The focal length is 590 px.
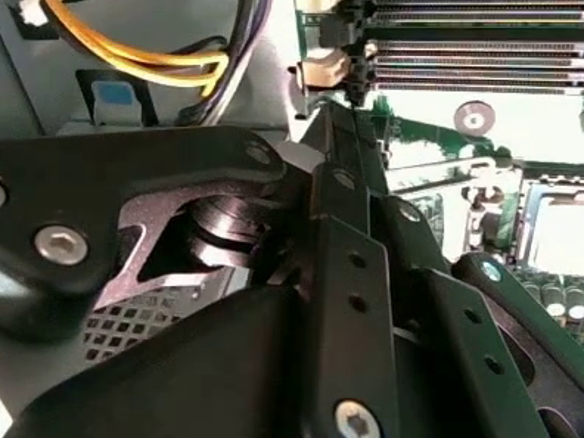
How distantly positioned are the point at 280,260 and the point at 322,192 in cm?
1.5

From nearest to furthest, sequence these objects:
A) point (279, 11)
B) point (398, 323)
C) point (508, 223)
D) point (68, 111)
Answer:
1. point (398, 323)
2. point (279, 11)
3. point (508, 223)
4. point (68, 111)

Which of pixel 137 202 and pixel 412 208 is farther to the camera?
pixel 412 208

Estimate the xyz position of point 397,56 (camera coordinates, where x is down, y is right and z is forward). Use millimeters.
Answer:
(-41, 27, 147)

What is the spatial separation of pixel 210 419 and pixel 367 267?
0.04 m

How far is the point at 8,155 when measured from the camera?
0.08m

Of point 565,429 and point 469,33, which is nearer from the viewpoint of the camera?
point 565,429

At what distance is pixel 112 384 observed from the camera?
0.06 m

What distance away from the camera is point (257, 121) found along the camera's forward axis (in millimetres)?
190

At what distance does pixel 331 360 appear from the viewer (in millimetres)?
71

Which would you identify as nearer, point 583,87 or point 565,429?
point 565,429

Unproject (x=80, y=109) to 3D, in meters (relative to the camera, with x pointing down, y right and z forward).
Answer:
(-0.039, -0.075, 0.203)

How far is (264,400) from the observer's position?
0.07 meters

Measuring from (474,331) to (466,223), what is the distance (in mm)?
95

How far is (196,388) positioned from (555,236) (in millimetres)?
141

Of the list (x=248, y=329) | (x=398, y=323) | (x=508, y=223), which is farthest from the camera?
(x=508, y=223)

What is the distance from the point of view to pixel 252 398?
7.0 cm

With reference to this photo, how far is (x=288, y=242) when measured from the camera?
0.11 metres

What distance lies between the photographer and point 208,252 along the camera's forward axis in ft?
0.37

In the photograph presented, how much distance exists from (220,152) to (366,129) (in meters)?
0.06

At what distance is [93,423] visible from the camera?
0.06 meters

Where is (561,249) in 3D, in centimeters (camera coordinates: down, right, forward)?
(0.9, 8.2, 17.8)

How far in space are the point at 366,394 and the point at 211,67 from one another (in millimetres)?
94
